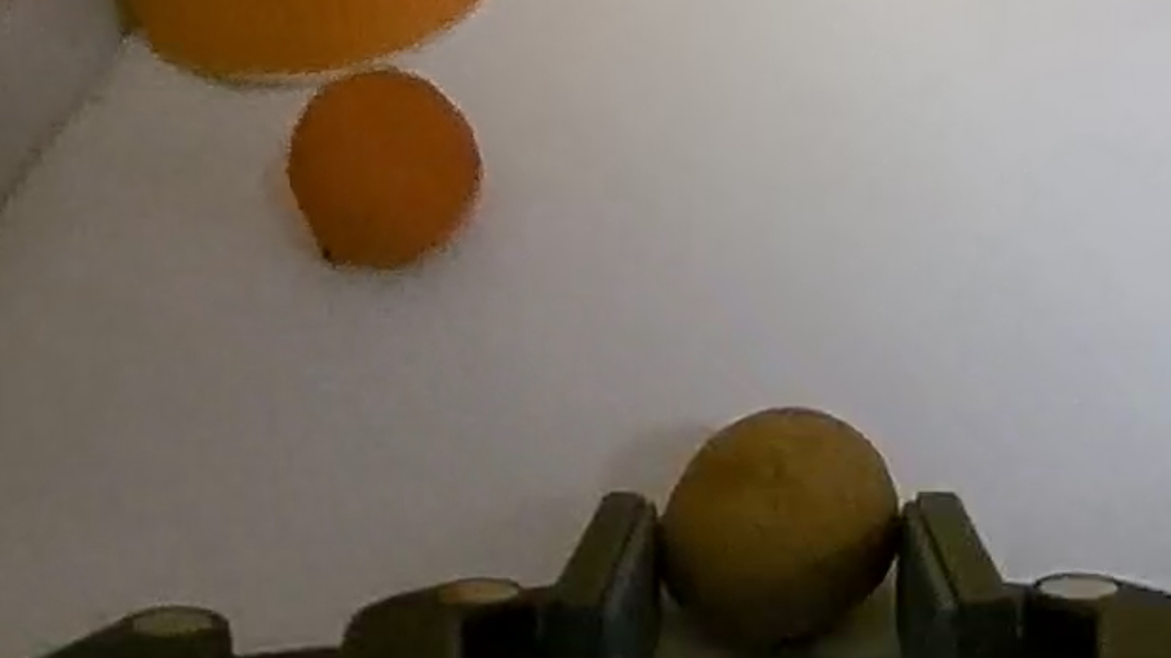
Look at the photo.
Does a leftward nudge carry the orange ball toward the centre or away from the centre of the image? away from the centre
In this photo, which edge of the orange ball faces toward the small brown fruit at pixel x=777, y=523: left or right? right
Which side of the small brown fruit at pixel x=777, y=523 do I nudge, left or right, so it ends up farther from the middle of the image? left
